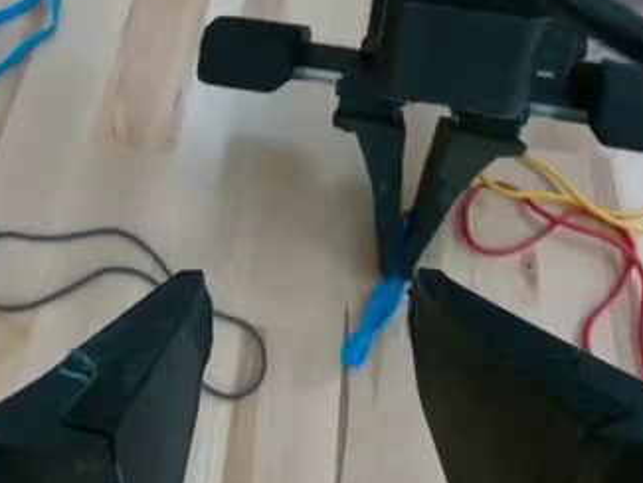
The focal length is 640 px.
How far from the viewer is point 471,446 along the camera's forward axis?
88mm

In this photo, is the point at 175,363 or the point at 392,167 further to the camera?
the point at 392,167

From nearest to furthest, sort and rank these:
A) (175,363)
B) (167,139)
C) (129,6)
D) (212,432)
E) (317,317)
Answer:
(175,363) → (212,432) → (317,317) → (167,139) → (129,6)

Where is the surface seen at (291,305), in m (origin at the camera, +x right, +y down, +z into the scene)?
(-0.014, 0.028, 0.285)

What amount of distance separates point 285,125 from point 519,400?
0.263 meters

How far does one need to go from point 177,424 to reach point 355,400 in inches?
7.72

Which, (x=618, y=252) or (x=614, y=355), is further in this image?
(x=618, y=252)

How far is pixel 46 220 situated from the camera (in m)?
0.285

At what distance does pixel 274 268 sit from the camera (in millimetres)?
291

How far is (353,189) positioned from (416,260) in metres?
0.048

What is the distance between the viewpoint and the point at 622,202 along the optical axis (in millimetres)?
331

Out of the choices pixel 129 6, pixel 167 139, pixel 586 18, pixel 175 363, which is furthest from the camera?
pixel 129 6

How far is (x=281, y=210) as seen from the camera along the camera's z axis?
0.304 metres

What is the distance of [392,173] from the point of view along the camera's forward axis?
27.3 cm

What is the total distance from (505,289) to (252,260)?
0.377 ft

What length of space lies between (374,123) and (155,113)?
0.401ft

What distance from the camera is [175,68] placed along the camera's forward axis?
13.03 inches

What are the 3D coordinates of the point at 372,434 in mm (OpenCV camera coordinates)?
(20, 77, 267)

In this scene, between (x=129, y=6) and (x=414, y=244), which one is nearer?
(x=414, y=244)

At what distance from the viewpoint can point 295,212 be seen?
304 mm

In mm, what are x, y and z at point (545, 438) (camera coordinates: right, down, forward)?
(23, 20, 71)

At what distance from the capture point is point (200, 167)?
0.308 m
